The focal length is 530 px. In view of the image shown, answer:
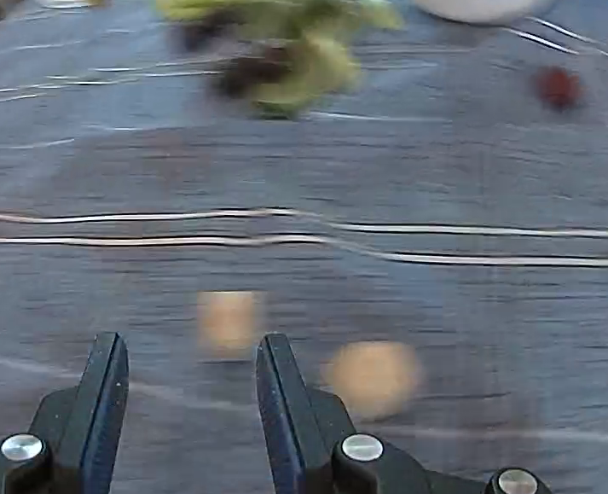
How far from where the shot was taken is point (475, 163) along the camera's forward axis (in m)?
0.229

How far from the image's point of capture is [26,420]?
0.177 meters

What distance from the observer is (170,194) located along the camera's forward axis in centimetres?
24.9

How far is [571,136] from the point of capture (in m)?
0.230

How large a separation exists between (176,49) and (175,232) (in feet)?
0.618

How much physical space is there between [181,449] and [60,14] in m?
0.487

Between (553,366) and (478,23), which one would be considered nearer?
(553,366)

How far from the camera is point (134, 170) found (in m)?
0.269

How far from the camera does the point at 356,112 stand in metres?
0.263

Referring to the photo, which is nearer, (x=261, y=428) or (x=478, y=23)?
(x=261, y=428)

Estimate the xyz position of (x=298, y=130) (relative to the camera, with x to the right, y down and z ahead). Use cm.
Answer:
(-0.2, -5.9, 26.3)

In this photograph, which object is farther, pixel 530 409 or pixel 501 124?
pixel 501 124

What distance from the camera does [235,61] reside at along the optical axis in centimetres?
29.6

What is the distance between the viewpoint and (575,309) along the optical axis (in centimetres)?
17.5

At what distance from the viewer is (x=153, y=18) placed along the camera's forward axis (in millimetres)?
408

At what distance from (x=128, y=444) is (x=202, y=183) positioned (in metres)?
0.131

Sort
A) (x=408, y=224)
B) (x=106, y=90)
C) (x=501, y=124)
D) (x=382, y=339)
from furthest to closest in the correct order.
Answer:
(x=106, y=90) > (x=501, y=124) > (x=408, y=224) > (x=382, y=339)

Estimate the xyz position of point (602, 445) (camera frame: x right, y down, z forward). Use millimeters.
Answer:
(99, 63, 141)

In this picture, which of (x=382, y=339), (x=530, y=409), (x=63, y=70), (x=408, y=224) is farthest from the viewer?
(x=63, y=70)

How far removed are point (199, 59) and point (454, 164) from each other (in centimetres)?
19.9

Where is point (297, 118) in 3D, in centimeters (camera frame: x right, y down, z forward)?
(-0.3, -6.7, 27.0)

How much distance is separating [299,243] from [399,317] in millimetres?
54

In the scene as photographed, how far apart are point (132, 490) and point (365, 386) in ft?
0.275
